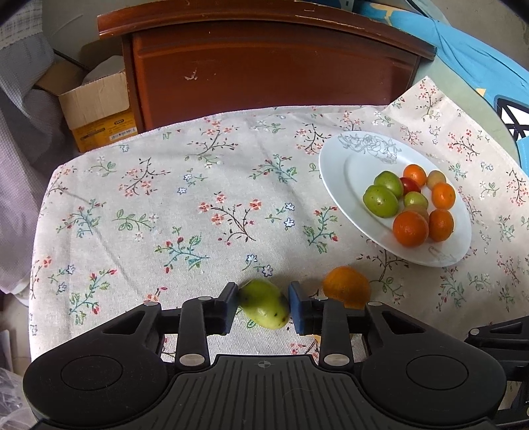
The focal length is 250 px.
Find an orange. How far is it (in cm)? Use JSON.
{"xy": [410, 227], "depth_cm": 17.8}
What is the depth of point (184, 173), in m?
0.23
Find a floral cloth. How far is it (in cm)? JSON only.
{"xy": [169, 214], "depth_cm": 20.4}
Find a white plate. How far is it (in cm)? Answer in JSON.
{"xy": [351, 157], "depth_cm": 26.7}
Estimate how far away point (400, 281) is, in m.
0.18
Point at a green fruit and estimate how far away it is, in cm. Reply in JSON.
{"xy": [261, 300], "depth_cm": 14.0}
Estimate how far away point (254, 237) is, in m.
0.20
